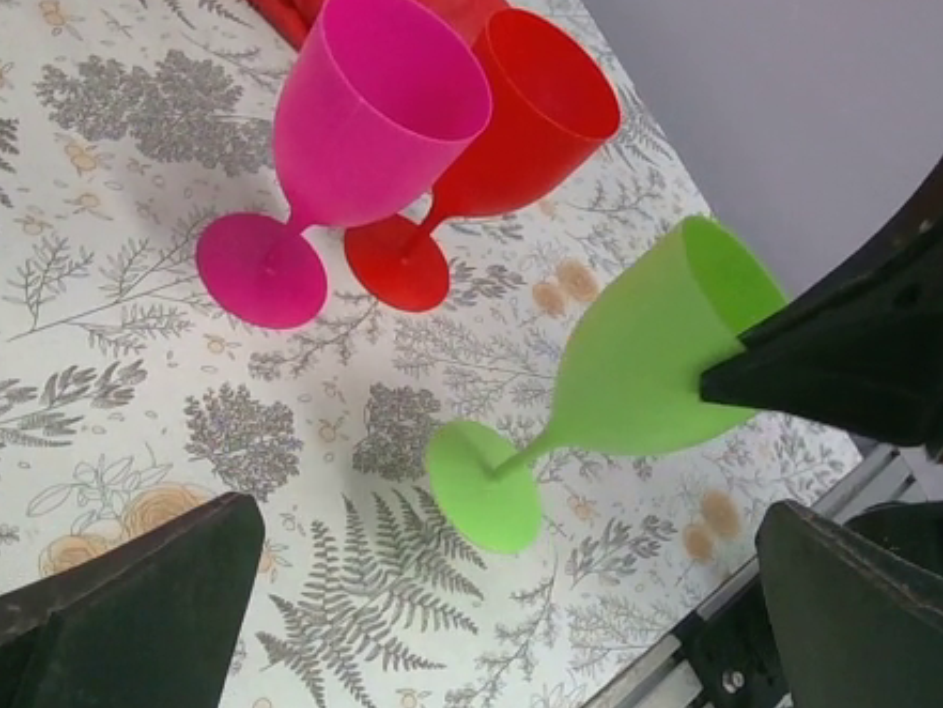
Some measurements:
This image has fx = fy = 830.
How much approach distance remains between the fingertips and the pink cup at pixel (426, 93)?
=> I'd say 28.8 centimeters.
Is the pink cup at pixel (426, 93) to your left, gripper-wise?
=> Yes.
